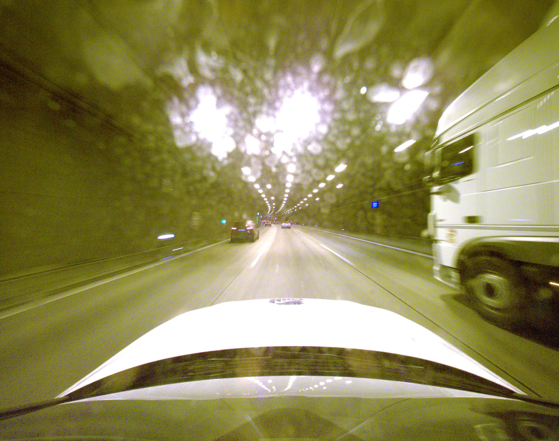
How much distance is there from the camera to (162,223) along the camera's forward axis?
1097 centimetres

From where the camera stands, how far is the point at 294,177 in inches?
676

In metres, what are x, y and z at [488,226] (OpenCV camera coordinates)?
(3.00, 0.11, 3.06)

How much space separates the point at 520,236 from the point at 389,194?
17629mm

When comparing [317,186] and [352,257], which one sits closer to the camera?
[352,257]

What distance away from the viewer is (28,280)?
5.17 meters

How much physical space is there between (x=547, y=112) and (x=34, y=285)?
31.1ft

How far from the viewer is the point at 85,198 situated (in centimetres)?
668

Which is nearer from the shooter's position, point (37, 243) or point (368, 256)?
point (37, 243)

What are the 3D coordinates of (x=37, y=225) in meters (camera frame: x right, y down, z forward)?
(-6.27, 0.15, 5.34)

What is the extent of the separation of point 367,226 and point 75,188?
24057 millimetres

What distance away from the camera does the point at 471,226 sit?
10.8 feet

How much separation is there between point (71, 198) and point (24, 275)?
2231 millimetres

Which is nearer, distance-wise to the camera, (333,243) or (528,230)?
(528,230)

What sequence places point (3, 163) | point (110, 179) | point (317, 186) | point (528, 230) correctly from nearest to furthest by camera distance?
point (528, 230) → point (3, 163) → point (110, 179) → point (317, 186)

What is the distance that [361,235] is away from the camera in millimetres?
19389

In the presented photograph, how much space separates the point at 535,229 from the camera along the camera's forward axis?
2.45 metres

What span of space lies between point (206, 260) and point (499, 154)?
335 inches

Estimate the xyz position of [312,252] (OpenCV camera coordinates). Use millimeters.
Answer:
(1392, 1568, 10002)

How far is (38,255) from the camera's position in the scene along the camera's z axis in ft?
17.8

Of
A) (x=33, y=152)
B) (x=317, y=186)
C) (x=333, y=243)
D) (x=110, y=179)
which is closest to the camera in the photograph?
(x=33, y=152)

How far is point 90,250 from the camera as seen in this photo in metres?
6.82

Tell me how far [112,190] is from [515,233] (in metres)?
10.6
